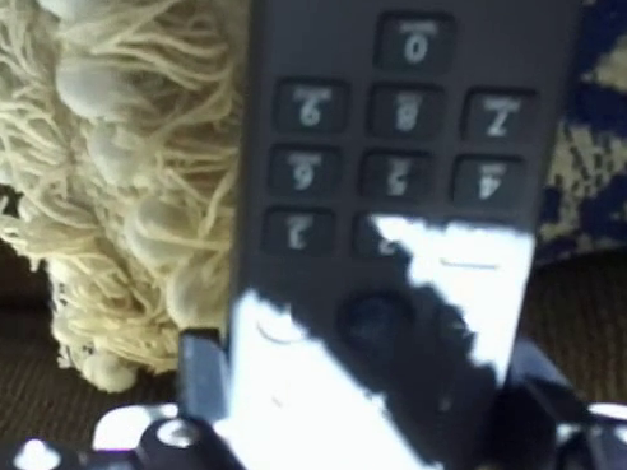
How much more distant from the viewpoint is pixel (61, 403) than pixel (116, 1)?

Pixel (61, 403) is farther by 85mm.

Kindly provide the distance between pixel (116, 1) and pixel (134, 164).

Just about 37mm.

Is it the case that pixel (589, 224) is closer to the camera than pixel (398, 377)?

Nope

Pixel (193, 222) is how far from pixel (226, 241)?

It's about 9mm.

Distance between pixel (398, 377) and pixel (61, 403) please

It comes to 173mm.

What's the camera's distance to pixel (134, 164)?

Estimated at 220mm.

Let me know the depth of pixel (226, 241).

Approximately 225mm.

